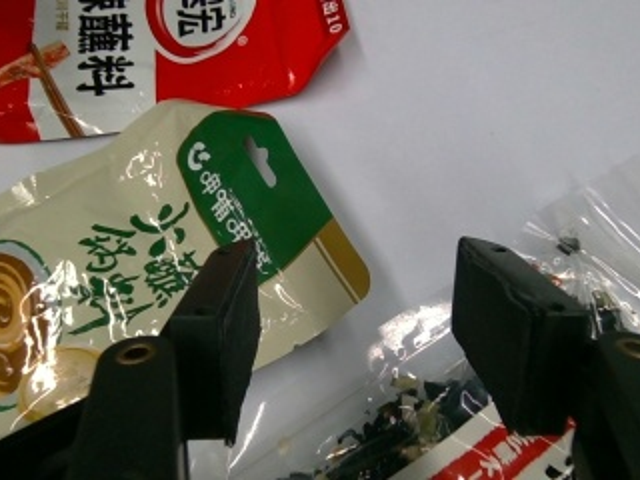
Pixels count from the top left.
What is the depth value of the point at <599, 117>? 191 millimetres
Need the camera-distance difference: the point at <73, 107> minus the cream-and-green packet near <99, 291>. 43 millimetres
Tell me the distance from the camera to the point at <83, 45>. 224 millimetres
What's the length of the vector from the cream-and-green packet near <99, 291> to the point at <11, 235>? 49 millimetres
distance camera the point at <11, 235> 178 millimetres
